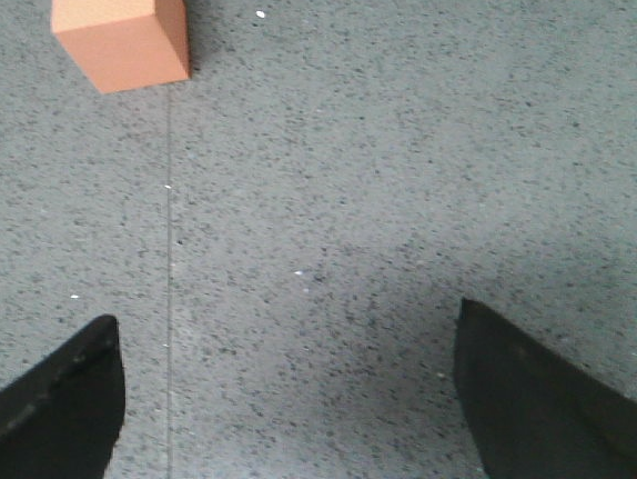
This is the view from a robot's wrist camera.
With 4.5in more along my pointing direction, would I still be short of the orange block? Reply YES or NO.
YES.
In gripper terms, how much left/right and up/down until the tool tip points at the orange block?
3.7in left, 2.2in up.
